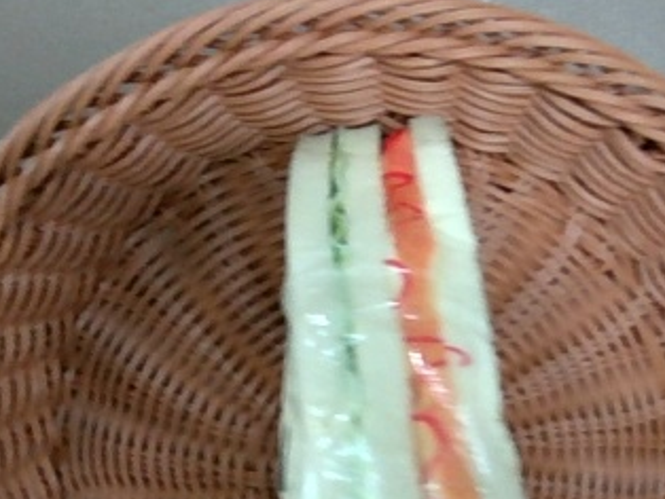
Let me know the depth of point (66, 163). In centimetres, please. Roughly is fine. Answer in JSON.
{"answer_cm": 23}

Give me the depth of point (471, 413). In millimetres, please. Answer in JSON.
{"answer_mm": 185}

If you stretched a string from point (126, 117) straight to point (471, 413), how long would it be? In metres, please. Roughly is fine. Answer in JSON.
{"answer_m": 0.12}

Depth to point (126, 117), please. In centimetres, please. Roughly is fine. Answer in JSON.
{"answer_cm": 22}

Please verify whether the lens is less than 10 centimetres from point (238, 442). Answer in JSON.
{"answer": false}

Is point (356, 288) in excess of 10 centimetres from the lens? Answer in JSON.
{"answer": true}

